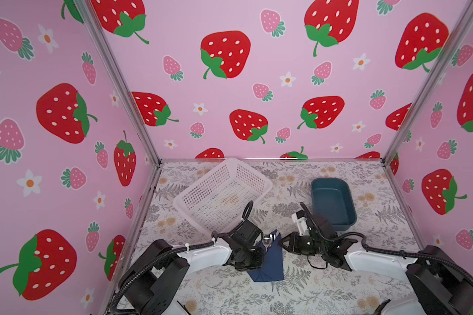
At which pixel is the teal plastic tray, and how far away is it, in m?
(333, 202), 1.108 m
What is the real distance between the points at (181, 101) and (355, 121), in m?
0.780
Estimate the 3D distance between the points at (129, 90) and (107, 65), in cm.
12.0
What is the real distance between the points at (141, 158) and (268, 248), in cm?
74.5
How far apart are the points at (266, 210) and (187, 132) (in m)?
0.530
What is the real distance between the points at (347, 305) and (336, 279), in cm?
9.0
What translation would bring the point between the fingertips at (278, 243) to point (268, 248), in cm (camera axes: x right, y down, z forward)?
-3.2, 3.7, 7.3
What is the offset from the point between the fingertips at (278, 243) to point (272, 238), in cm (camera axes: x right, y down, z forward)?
-1.6, 0.6, 9.5
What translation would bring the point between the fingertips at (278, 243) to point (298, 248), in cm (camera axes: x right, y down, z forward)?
5.7, -0.3, -8.6
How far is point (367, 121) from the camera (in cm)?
111.4
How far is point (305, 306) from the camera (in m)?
0.809
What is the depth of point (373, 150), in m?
1.242
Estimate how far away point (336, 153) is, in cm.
125.9
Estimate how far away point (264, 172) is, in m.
1.198
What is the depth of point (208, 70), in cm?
93.5
